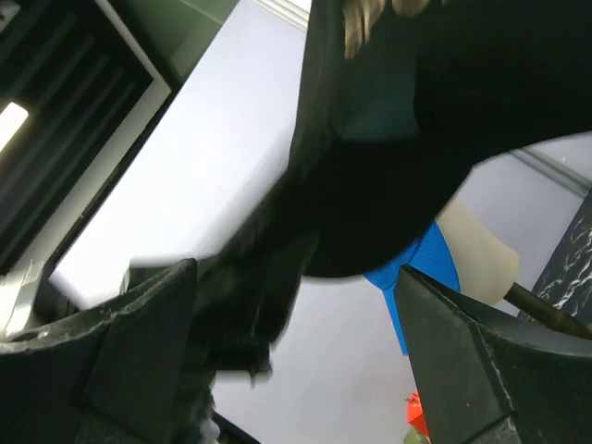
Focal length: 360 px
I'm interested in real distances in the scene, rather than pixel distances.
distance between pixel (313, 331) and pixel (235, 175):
40 cm
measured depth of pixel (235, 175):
86 cm
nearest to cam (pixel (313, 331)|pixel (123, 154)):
Pixel (313, 331)
